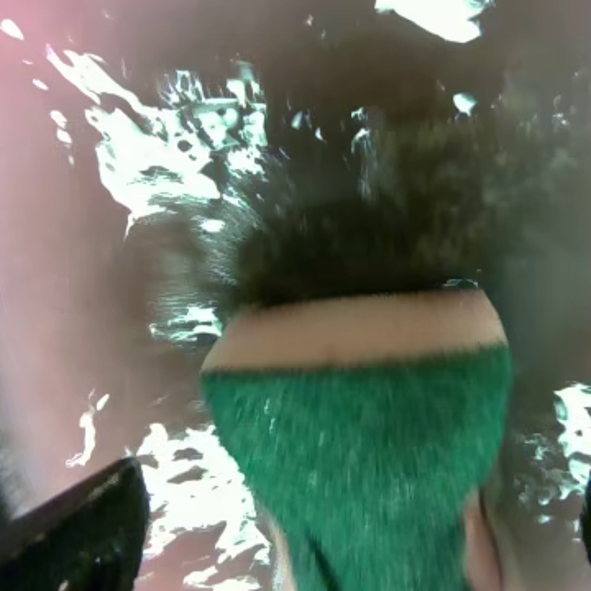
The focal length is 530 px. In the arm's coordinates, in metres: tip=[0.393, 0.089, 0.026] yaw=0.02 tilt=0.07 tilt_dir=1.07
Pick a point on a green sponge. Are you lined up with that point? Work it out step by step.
Green sponge: pixel (360, 452)
Going straight down, the gripper lands at: (361, 488)
Error right in the picture ≈ -0.001 m
Error up in the picture ≈ 0.011 m
Picture right, in the arm's axes = (cos(yaw), sin(yaw)) = (cos(0.02), sin(0.02)) = (1.000, 0.020)
Picture up, in the arm's axes = (-sin(yaw), cos(yaw)) = (-0.020, 1.000)
Move = error right · picture right + error up · picture up = -0.001 · (1.000, 0.020) + 0.011 · (-0.020, 1.000) = (-0.001, 0.011) m
Goal = tip + move = (0.393, 0.089) + (-0.001, 0.011) = (0.392, 0.100) m
Length of the move = √((-0.001)² + 0.011²) = 0.011 m
Lined up (within 0.02 m)? 0.011 < 0.02, so yes
